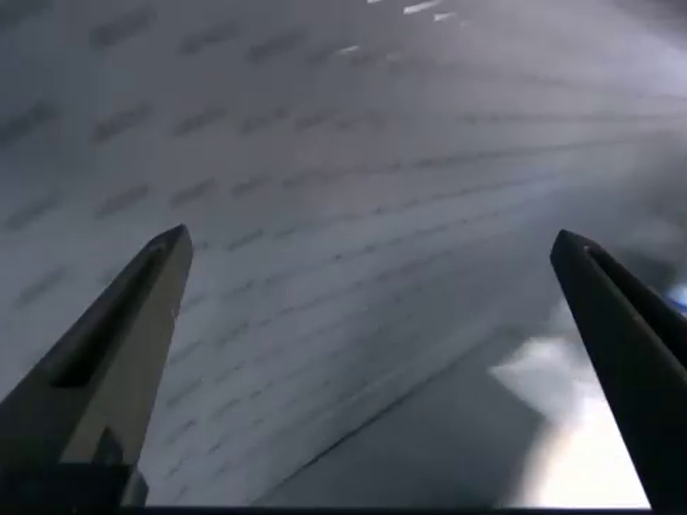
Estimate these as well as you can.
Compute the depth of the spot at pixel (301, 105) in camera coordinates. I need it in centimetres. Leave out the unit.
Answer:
23.2
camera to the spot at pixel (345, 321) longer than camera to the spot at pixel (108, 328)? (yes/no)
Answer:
Yes.
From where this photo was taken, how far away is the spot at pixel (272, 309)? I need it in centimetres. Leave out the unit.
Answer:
28.6
